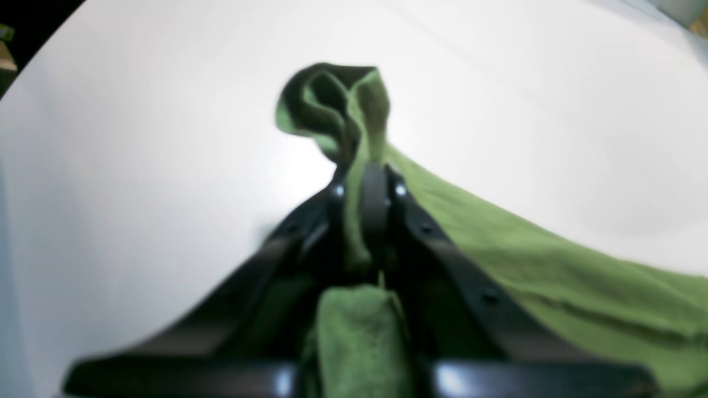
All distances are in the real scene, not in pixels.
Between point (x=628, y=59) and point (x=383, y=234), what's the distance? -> Measured in 3D, the distance from point (x=628, y=59) to point (x=383, y=234) is 50.3 centimeters.
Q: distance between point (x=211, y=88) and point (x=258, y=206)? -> The Euclidean distance from point (x=211, y=88) to point (x=258, y=206) measures 12.8 centimeters.
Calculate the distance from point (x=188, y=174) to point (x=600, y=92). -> A string stretched from point (x=188, y=174) to point (x=600, y=92) would measure 44.6 centimeters.
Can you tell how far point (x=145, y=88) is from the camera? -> From the lens, point (x=145, y=88) is about 25.8 centimeters away.
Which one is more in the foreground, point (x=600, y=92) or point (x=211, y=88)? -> Of point (x=600, y=92) and point (x=211, y=88), the shallower in depth is point (x=211, y=88).
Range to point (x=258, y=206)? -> From the lens, point (x=258, y=206) is about 22.3 centimeters away.
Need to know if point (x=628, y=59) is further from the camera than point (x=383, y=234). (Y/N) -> Y
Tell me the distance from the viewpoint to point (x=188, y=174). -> Point (x=188, y=174) appears at a camera distance of 22.7 centimeters.
